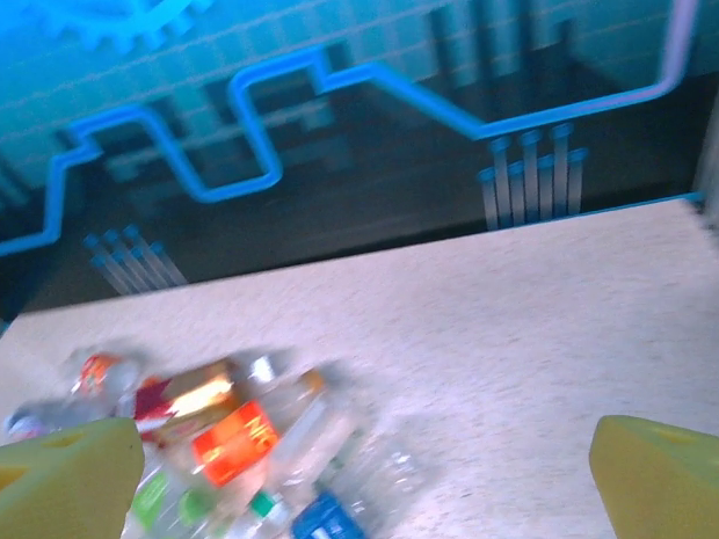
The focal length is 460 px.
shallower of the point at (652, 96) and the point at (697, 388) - The point at (697, 388)
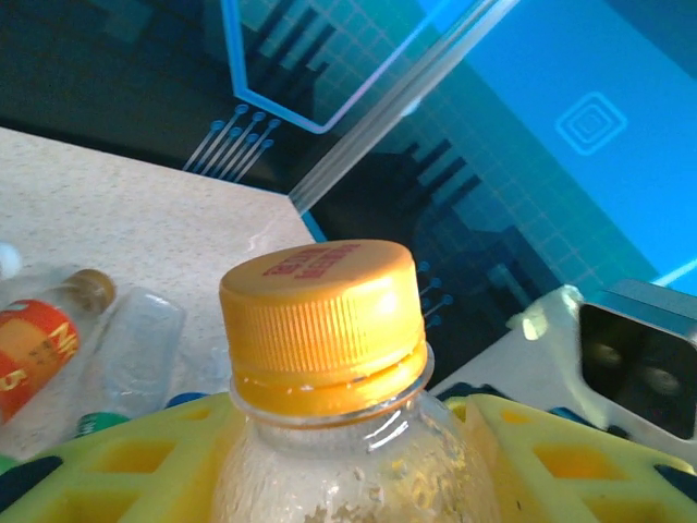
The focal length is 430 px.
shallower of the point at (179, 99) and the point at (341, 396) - The point at (341, 396)
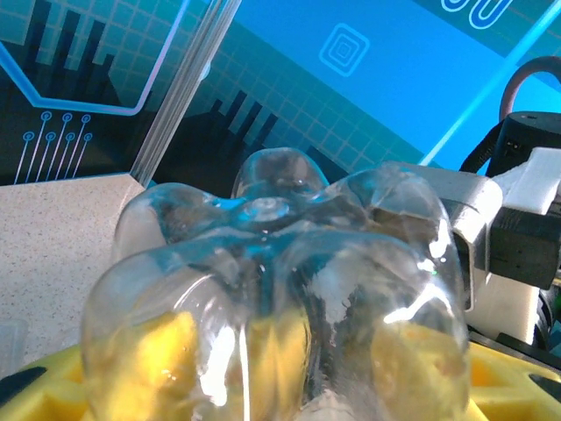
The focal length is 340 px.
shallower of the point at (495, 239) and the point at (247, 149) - The point at (495, 239)
